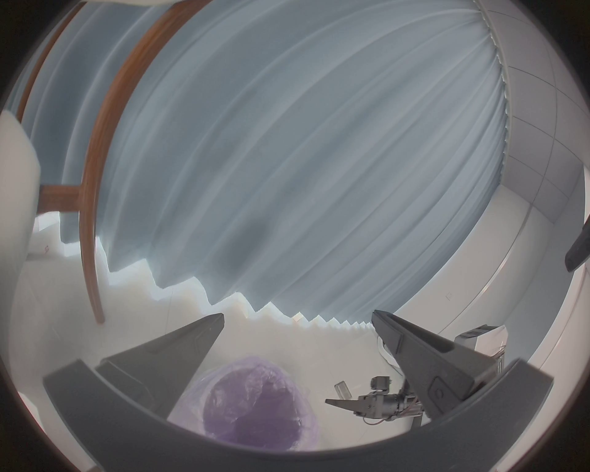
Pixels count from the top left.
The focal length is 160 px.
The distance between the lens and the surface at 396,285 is 108.7 cm.
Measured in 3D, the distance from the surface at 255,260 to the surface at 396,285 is 112.8 cm.
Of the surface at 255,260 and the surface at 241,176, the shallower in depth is the surface at 241,176.
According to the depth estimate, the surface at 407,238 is 76.8 cm from the camera.
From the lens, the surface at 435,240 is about 91.7 cm away.
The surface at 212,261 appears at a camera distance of 53.5 cm.
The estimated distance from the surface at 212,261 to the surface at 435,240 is 136.3 cm.
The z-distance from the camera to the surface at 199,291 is 58.2 cm.
